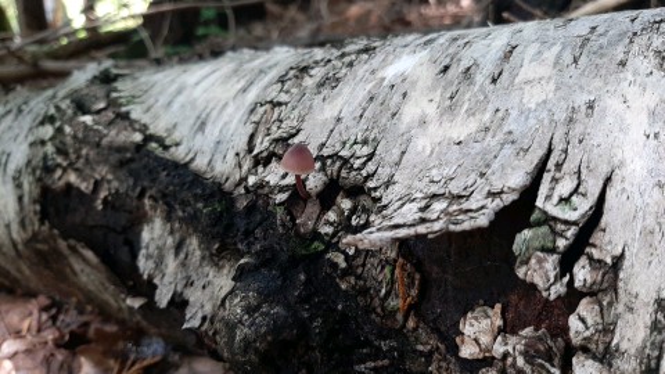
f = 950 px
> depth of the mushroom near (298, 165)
450 mm
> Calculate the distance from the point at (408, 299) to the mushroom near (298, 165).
82 mm
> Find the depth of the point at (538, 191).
392 mm
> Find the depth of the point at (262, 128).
513 mm
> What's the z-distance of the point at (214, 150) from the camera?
529 mm
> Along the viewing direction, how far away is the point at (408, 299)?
430 mm
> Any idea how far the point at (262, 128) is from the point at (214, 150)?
35 mm
